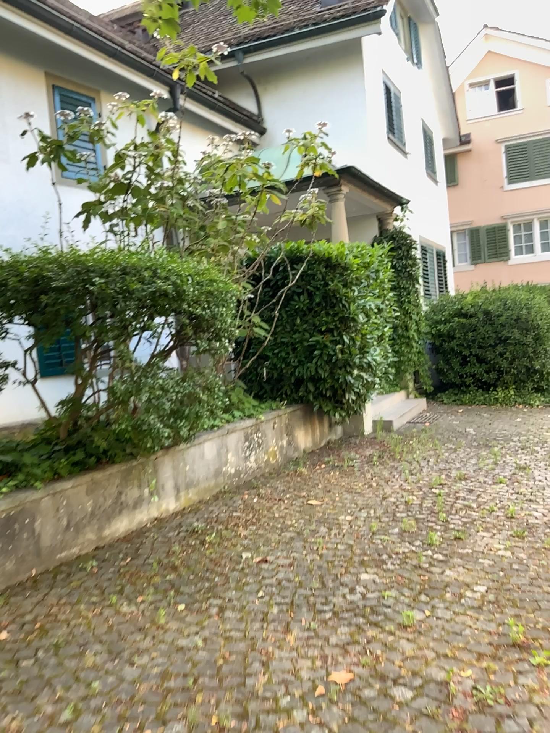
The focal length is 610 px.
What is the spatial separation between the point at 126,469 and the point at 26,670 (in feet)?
6.52

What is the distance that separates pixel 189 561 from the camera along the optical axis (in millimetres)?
3719

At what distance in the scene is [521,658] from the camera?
2490 millimetres

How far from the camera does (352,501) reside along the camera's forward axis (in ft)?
16.0

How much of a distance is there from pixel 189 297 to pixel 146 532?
168cm

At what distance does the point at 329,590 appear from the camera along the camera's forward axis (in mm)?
3252

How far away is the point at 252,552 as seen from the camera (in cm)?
384

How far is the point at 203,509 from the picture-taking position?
4.78m

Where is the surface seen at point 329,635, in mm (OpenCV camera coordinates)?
(249, 1238, 2734)

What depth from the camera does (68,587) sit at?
337 cm

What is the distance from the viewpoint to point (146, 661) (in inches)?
101

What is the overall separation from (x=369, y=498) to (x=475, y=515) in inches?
33.9

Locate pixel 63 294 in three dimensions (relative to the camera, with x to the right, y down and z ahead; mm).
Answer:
(-1275, -385, 3707)

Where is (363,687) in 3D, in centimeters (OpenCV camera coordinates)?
(34, 125, 233)

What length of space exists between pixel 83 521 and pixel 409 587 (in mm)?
2126

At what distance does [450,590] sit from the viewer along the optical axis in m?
3.20

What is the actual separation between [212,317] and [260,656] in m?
2.45
